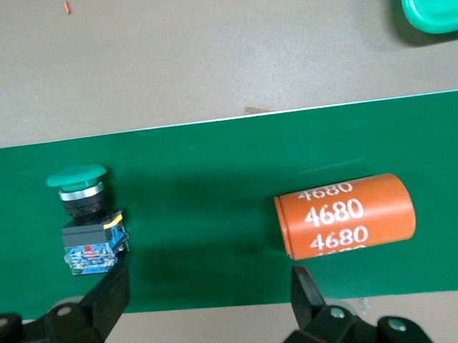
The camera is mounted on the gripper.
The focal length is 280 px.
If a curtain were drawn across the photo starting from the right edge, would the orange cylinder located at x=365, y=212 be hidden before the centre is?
yes
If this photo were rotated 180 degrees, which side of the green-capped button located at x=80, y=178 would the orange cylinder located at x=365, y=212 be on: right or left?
left
